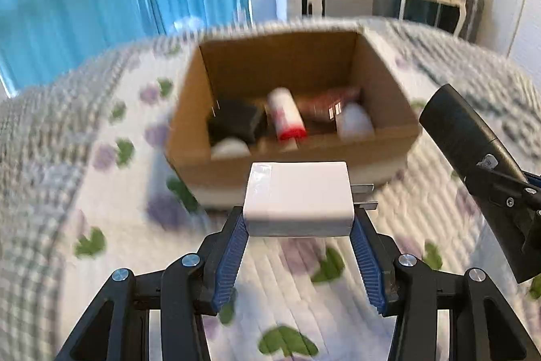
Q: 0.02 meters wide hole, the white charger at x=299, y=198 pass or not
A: No
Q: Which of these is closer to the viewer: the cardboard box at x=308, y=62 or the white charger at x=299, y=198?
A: white charger
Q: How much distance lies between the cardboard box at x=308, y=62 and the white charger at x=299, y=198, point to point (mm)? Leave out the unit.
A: 251
